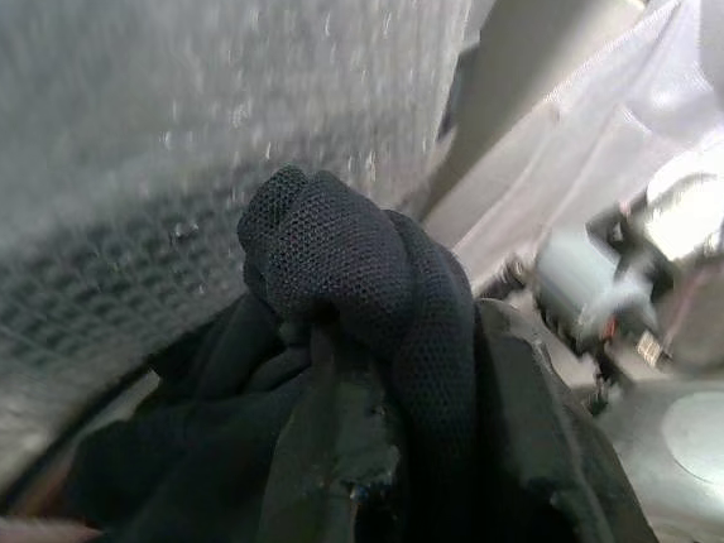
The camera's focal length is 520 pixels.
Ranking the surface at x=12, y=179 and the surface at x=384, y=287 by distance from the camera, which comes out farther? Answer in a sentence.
Comparing the surface at x=384, y=287 and the surface at x=12, y=179, the more distant object is the surface at x=12, y=179.

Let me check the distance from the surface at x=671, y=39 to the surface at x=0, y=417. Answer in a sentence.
Measured point to point, the surface at x=671, y=39 and the surface at x=0, y=417 are 50.9 centimetres apart.

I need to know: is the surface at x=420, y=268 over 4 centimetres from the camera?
yep

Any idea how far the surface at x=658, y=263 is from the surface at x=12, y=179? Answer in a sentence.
Measured in 3D, the distance from the surface at x=658, y=263 to the surface at x=12, y=179 is 27.6 centimetres.

